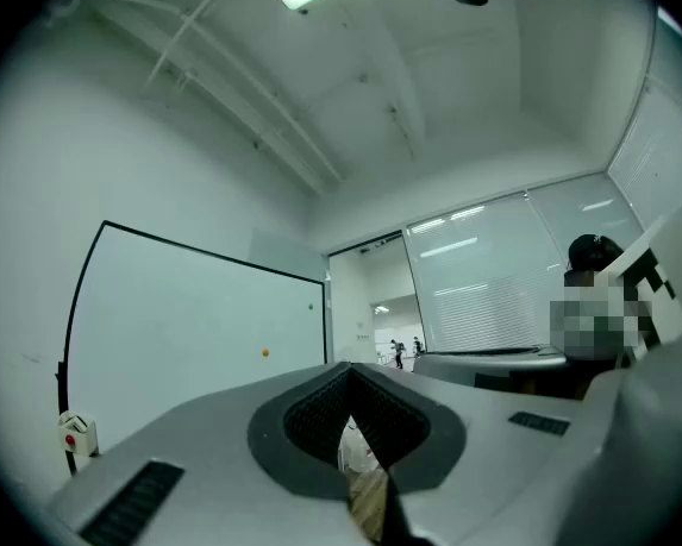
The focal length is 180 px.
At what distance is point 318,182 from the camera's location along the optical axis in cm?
226.2

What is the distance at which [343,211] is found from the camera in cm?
221.7

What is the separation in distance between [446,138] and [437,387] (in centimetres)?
278.6

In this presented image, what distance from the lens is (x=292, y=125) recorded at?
158.2cm

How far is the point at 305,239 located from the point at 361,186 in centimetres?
100.7

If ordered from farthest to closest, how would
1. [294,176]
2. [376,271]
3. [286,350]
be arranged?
[376,271]
[294,176]
[286,350]

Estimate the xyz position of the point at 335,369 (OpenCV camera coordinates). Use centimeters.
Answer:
(-0.4, 5.6, 9.7)

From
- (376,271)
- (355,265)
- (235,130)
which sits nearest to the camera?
(235,130)

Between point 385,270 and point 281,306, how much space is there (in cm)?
295.0

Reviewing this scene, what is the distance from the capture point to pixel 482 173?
4.746ft

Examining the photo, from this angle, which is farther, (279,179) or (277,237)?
(279,179)

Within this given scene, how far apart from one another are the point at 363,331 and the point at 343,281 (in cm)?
82.6

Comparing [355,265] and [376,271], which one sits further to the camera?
[376,271]

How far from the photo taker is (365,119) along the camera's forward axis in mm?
1761

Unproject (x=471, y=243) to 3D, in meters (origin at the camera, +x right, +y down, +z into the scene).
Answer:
(1.166, -0.272, 1.374)

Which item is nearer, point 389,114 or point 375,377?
point 375,377

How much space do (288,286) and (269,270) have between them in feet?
0.440

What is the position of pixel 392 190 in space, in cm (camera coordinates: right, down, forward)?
(59.0, -96.2, 194.2)

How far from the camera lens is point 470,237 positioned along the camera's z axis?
1.389 metres

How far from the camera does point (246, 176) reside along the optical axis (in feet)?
5.407

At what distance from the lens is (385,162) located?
2124 millimetres

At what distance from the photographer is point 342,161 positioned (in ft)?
7.488

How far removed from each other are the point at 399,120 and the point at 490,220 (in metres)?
1.489
